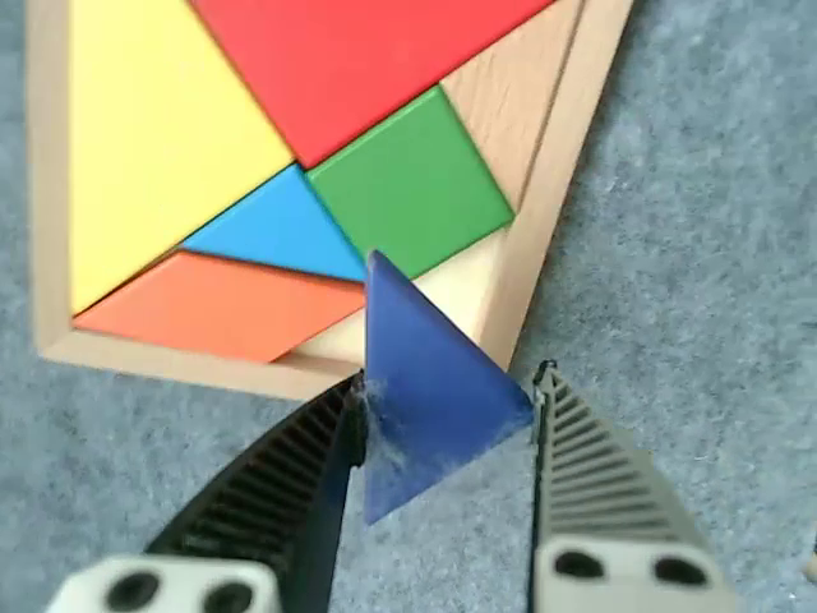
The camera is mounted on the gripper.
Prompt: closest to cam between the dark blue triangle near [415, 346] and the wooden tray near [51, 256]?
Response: The dark blue triangle.

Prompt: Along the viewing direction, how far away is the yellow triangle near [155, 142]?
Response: 12.7 centimetres.

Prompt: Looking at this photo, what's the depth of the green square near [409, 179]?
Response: 13.2 centimetres.

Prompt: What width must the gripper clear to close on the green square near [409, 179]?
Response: 3.6 centimetres.

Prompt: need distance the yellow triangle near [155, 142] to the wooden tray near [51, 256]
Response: 3.9 centimetres.

